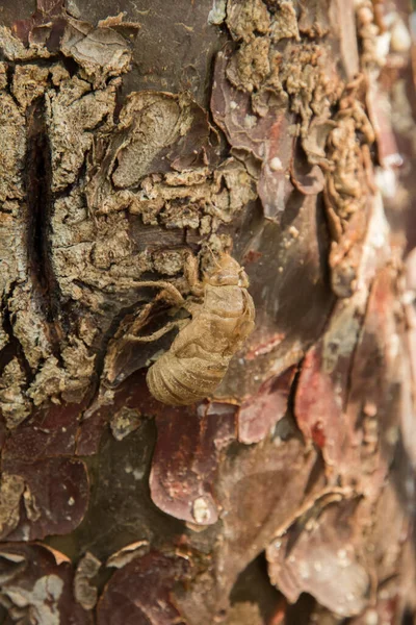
1. What's the depth of the dried bark piece at column 321, row 561 in this frame? (Unit: centimeters) Number only.
19.0
2. Next, the distance between the dried bark piece at column 321, row 561 and the reddish bark patch at column 189, row 460. (Unit: centimeters) Number only.
3.9
3. What depth would a depth sensor at the camera report for the surface at column 355, row 325? (Unit: centimeters) Number only.
18.7
4. The surface at column 203, row 114 — depth? (Unit: centimeters) Number only.
15.4
5. Can you tell how far the reddish bark patch at column 189, row 460 is from the camera? (Unit: centimeters) Number only.
16.9
6. Of the surface at column 80, row 64 and the surface at column 410, row 201, is the latter farther from the camera? Reply YES or NO.
YES
7. What distance separates the surface at column 203, row 114 from the surface at column 355, row 325? (Unit: centimeters) Number only.
5.4
